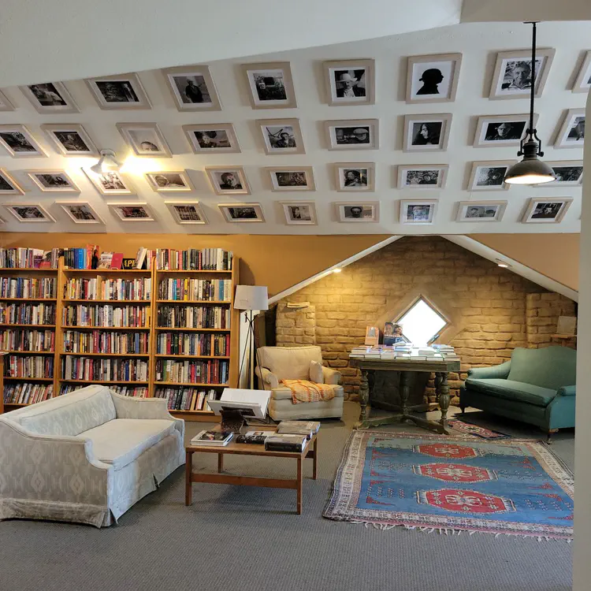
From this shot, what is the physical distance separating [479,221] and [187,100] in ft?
11.2

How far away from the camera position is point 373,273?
25.6 ft

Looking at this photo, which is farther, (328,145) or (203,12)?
(328,145)

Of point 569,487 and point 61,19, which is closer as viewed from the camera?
point 61,19

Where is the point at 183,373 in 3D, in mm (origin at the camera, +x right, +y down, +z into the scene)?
(-1329, 919, 6496)

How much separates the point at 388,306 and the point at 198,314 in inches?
109

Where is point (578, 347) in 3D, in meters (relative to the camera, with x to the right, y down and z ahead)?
(1.08, 0.20, 2.10)

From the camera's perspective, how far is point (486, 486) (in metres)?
4.39

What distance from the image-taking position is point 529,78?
14.5ft

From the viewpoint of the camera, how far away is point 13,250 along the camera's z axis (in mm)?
6793

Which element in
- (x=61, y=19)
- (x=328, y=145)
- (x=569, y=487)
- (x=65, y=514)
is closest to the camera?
(x=61, y=19)

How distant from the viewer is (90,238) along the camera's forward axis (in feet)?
22.7

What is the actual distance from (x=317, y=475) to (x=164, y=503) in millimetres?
1300

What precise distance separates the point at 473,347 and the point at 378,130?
12.5ft

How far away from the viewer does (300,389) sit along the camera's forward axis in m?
6.39

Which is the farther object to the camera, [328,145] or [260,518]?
[328,145]

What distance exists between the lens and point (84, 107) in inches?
197

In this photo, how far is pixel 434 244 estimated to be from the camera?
766 centimetres

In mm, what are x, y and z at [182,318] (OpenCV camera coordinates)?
(-1347, 277, 6535)

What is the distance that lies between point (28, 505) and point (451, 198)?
474cm

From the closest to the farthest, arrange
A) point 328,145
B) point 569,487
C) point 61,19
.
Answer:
point 61,19, point 569,487, point 328,145

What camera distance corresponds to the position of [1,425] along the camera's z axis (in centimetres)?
375

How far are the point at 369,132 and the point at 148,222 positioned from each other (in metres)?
3.03
